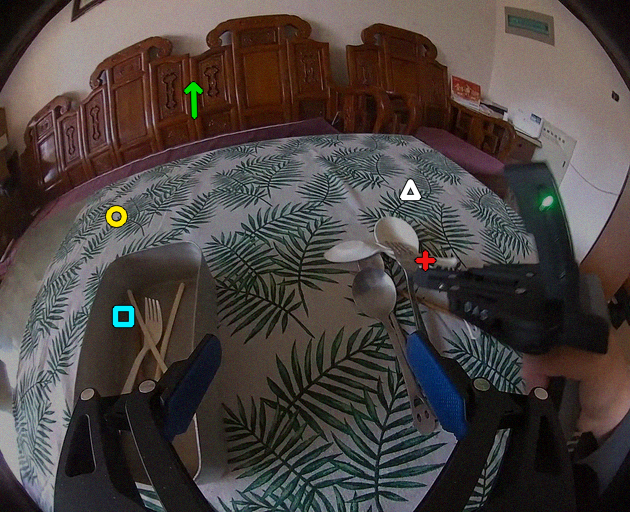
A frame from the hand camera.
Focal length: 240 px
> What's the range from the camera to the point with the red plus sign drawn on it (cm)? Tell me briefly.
Roughly 24.5 centimeters from the viewpoint.
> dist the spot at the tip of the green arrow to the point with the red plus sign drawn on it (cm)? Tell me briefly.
Looks like 125.6 centimeters.
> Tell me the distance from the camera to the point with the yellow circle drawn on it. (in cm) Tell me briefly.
Maybe 34.1 centimeters.
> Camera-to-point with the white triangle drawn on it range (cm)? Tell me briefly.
Roughly 38.0 centimeters from the viewpoint.
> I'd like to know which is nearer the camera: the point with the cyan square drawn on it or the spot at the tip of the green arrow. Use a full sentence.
The point with the cyan square drawn on it, I think.
